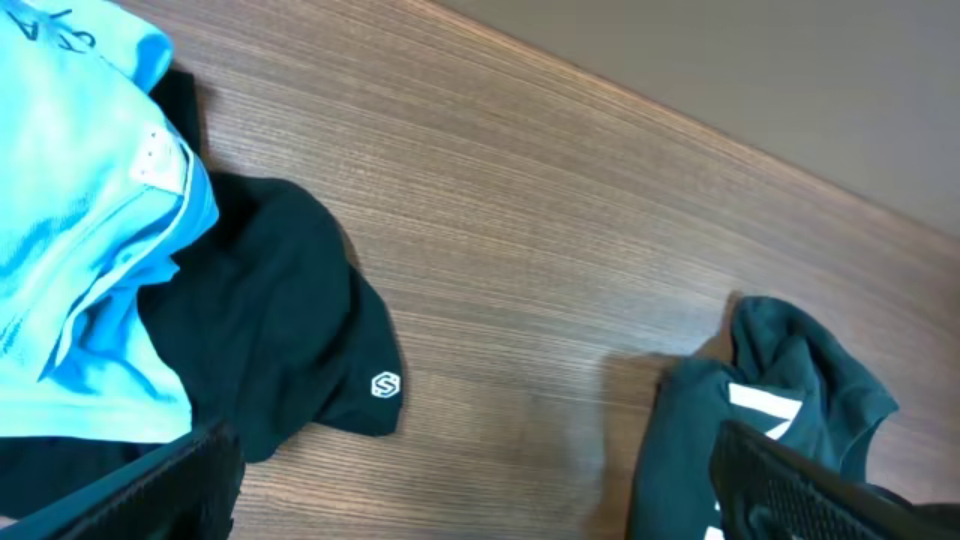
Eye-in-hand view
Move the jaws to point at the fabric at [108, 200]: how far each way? Left: 6.6 inches, up: 0.2 inches
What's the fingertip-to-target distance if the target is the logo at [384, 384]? Approx. 9.0 inches
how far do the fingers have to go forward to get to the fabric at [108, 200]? Approx. 5.5 inches
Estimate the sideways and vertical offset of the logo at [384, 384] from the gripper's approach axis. Left: 2.4 inches, down: 5.2 inches
